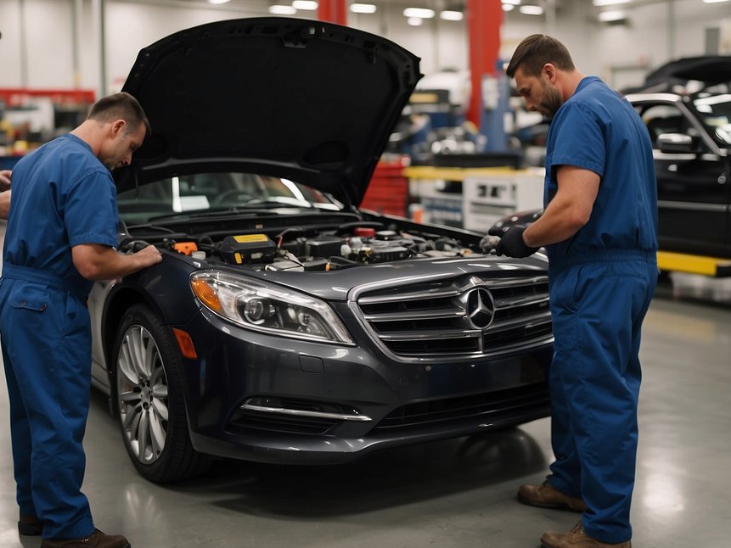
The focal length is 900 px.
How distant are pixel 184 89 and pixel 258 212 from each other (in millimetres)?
753

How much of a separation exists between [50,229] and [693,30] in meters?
24.1

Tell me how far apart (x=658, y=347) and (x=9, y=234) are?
13.6ft

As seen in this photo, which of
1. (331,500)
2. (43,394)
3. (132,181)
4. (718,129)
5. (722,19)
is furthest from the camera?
(722,19)

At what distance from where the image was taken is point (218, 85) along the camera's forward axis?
12.1ft

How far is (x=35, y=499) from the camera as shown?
8.60 ft

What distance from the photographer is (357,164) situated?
14.2 ft

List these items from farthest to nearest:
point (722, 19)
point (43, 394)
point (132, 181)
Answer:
point (722, 19) > point (132, 181) > point (43, 394)

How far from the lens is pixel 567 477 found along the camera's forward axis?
123 inches

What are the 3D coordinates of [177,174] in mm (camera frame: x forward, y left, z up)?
(3929, 833, 441)

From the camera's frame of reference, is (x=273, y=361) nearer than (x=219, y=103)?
Yes

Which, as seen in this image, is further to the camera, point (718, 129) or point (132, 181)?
point (718, 129)

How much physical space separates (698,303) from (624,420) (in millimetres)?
4782

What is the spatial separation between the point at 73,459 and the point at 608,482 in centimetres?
157

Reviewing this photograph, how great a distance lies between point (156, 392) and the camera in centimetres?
320

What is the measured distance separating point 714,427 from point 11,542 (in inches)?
115

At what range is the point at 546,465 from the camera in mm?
3566

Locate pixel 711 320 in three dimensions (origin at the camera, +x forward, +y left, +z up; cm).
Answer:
(641, -241, -32)

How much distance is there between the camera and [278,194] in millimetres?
4350

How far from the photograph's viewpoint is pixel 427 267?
3.16 metres

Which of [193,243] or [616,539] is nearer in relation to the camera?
[616,539]

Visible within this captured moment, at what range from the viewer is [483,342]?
3.09m

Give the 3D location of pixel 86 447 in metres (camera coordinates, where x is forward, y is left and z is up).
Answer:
(3.67, 1.15, -0.72)
